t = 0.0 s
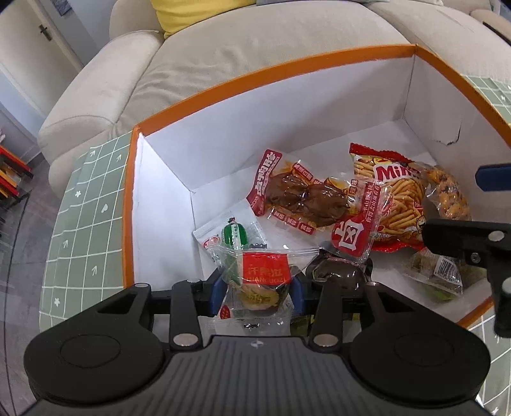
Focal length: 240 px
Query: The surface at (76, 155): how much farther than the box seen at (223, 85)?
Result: The surface at (76, 155) is farther by 28.3 cm.
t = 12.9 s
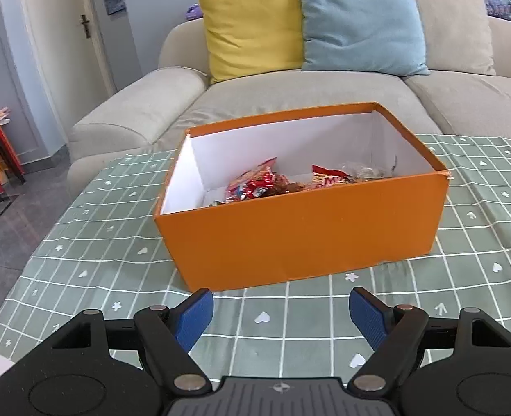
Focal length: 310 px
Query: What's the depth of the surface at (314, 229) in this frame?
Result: It's 28.1 cm away.
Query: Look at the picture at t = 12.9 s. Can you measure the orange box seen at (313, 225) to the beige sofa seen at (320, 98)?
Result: I get 56.4 cm.
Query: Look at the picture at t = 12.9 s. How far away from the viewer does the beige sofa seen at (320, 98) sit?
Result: About 74.1 cm from the camera.
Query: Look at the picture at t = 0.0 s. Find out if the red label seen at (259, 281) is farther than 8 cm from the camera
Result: Yes.
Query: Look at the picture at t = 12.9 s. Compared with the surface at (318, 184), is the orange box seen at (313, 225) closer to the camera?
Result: Yes.
